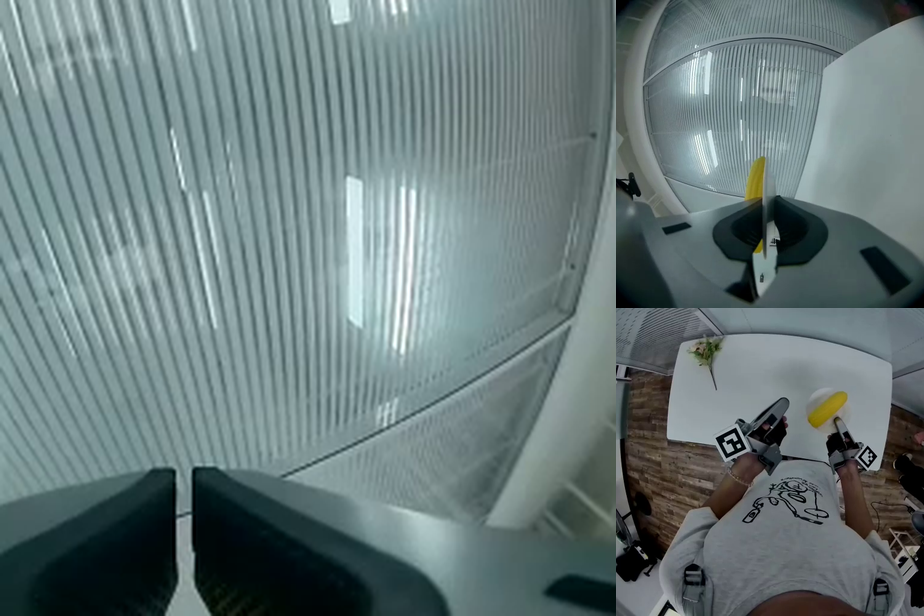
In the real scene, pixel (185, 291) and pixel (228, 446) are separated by 34.3 centimetres, point to point.
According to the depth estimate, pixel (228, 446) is 72.7 centimetres from the camera.
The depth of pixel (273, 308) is 62.8 centimetres.
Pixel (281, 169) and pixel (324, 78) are 13.5 centimetres apart.
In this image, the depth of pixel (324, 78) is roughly 49.8 centimetres.
